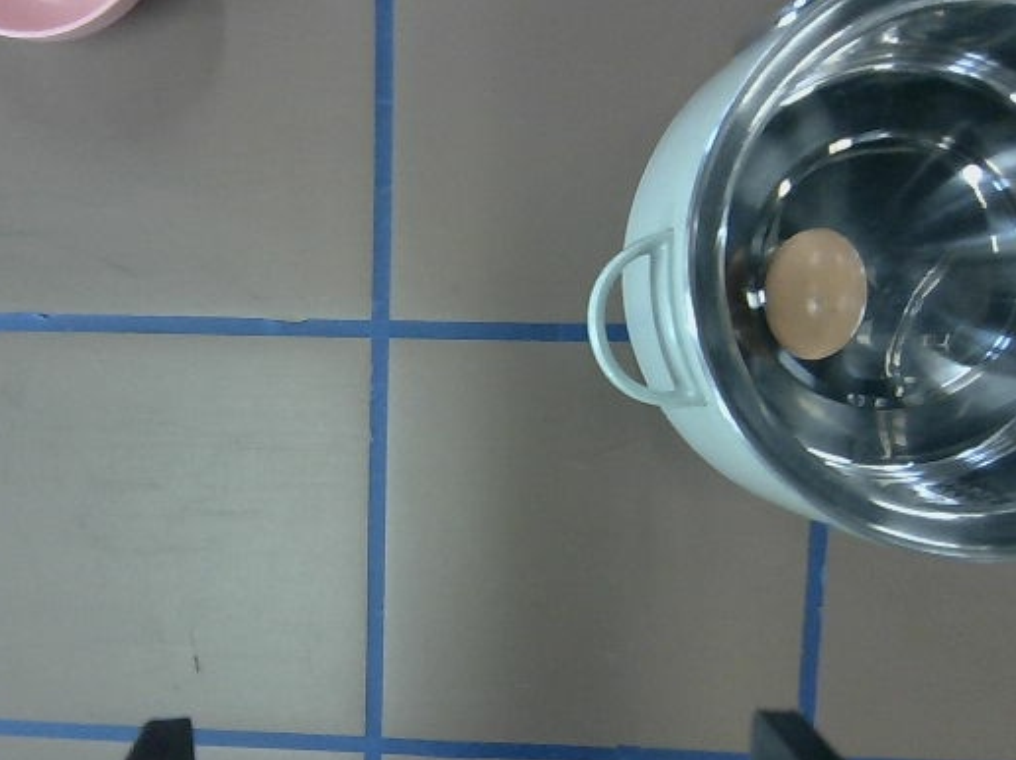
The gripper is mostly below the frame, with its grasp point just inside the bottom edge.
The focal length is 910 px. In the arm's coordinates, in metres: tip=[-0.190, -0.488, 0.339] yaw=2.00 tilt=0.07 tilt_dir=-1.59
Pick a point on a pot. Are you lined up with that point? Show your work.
Pot: pixel (863, 122)
Where the gripper would land: (457, 467)
Gap right in the picture ≈ 0.191 m
Gap up in the picture ≈ 0.171 m
Picture right, in the arm's axes = (cos(yaw), sin(yaw)) = (cos(2.00), sin(2.00)) = (-0.416, 0.909)
Picture up, in the arm's axes = (-sin(yaw), cos(yaw)) = (-0.909, -0.416)
Move = gap right × picture right + gap up × picture up = 0.191 × (-0.416, 0.909) + 0.171 × (-0.909, -0.416) = (-0.235, 0.102) m
New position = tip + move = (-0.190, -0.488) + (-0.235, 0.102) = (-0.425, -0.386) m
Distance to move = √((-0.235)² + 0.102²) = 0.256 m
Lined up (within 0.02 m)? 0.256 ≥ 0.02, so no
